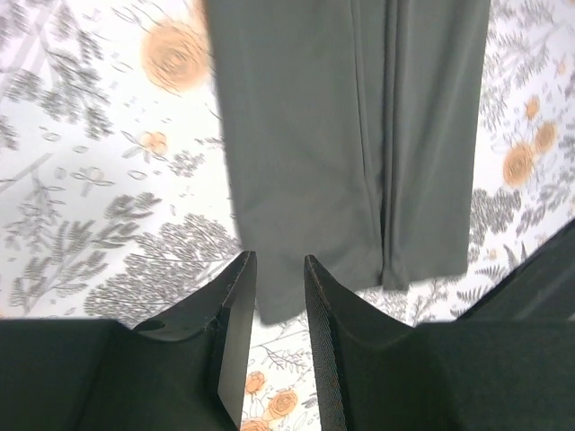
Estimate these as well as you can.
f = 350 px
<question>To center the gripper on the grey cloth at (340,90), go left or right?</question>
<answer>Right</answer>
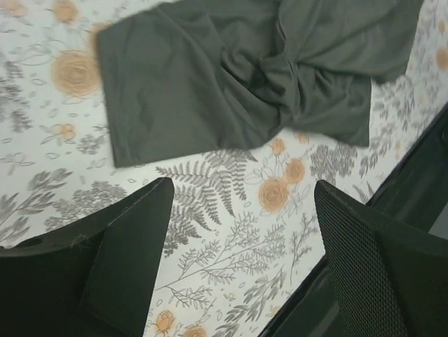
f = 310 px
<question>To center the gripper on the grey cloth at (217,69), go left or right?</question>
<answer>Left</answer>
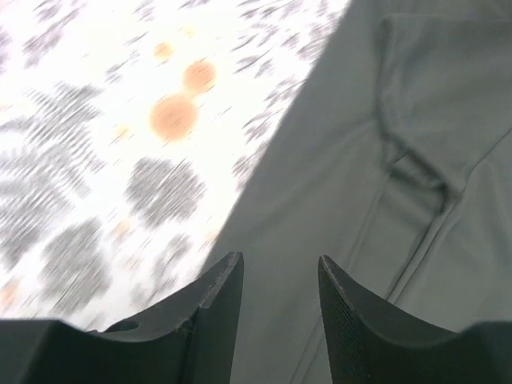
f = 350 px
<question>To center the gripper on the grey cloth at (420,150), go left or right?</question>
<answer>Right</answer>
